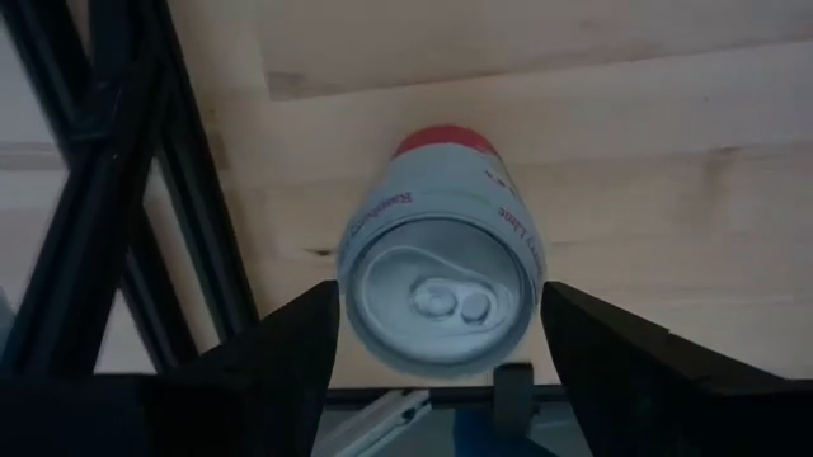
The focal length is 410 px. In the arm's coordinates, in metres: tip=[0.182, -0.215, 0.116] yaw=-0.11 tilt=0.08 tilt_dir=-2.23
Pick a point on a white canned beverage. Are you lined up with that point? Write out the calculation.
White canned beverage: at (441, 255)
Where the gripper would land: (446, 295)
Gap right in the image ~ -0.002 m
Gap up in the image ~ 0.011 m
Image right, in the arm's axes = (cos(yaw), sin(yaw)) = (cos(-0.11), sin(-0.11)) = (0.994, -0.110)
Image up, in the arm's axes = (-sin(yaw), cos(yaw)) = (0.110, 0.994)
Move = gap right * image right + gap up * image up = -0.002 * (0.994, -0.110) + 0.011 * (0.110, 0.994) = (-0.001, 0.011) m
Goal = tip + move = (0.182, -0.215) + (-0.001, 0.011) = (0.181, -0.204) m
Length of the move = sqrt((-0.001)**2 + 0.011**2) = 0.011 m
Lined up (within 0.02 m)? 0.011 < 0.02, so yes
